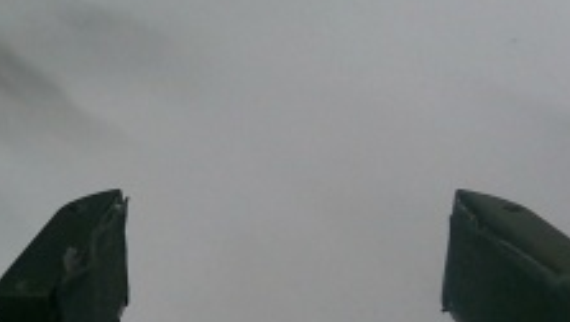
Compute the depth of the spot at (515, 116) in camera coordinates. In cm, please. 29.3cm
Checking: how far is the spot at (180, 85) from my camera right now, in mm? 313mm
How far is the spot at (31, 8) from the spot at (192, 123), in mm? 171mm
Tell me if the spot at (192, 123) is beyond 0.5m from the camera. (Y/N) N
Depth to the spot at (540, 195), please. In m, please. 0.254m
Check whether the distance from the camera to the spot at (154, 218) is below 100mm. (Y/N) N
